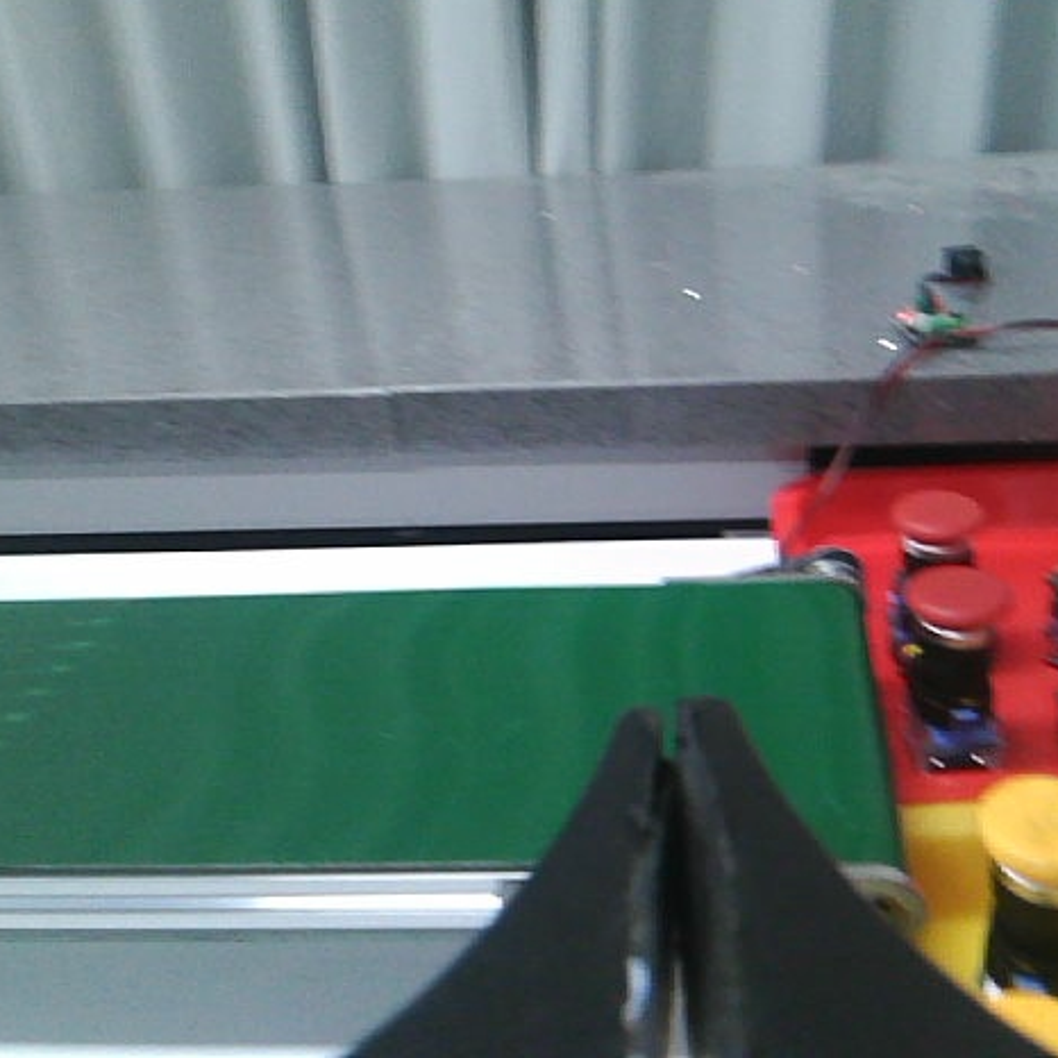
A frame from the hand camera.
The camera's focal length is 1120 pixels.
the red dome-capped button near 954,598 measured width (mm): 36
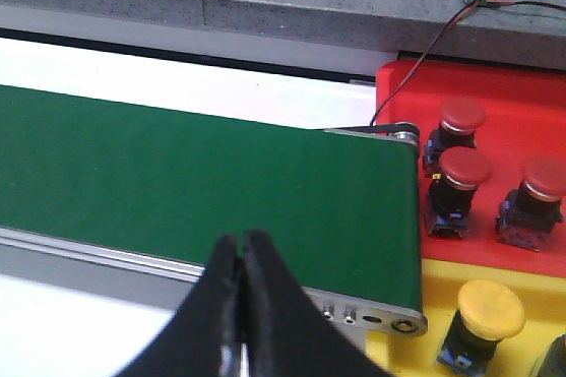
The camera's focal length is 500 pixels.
the yellow mushroom-capped button near 492,312 measured width (mm): 37
